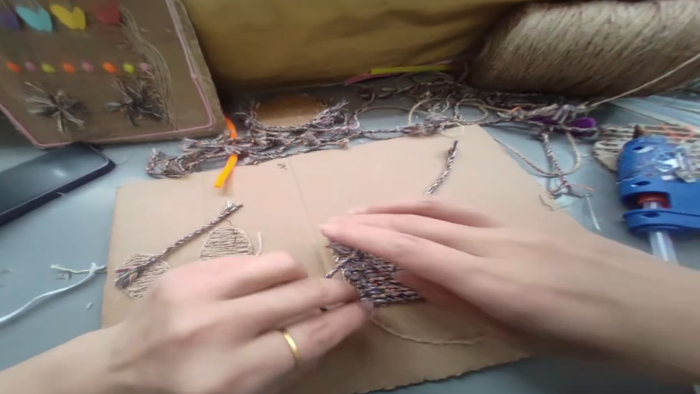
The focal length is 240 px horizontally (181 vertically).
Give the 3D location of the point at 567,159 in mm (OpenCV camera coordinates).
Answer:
(184, -40, 256)

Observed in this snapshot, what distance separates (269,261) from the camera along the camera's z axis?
91 mm

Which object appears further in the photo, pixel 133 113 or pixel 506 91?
pixel 506 91

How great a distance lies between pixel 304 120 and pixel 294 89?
0.338 ft

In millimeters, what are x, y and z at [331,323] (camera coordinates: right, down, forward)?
(-7, 69, 92)

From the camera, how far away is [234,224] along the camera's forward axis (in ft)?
0.553

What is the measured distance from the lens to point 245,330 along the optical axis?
72 millimetres

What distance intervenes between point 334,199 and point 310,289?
0.111m

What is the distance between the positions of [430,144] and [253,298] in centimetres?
22.0

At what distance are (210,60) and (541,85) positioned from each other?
1.029 feet

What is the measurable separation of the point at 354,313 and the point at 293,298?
36 mm

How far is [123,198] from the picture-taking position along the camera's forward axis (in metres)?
0.176

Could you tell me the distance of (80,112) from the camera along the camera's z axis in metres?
0.207

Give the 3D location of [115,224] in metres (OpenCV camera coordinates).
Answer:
(-0.187, 0.028, 0.163)

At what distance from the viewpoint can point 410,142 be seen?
0.793ft

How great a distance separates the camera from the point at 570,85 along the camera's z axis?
0.897 ft

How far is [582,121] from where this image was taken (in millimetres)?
268

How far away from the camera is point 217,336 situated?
0.067 meters

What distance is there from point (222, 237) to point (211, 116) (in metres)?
0.169

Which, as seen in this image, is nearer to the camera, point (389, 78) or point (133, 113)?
point (133, 113)
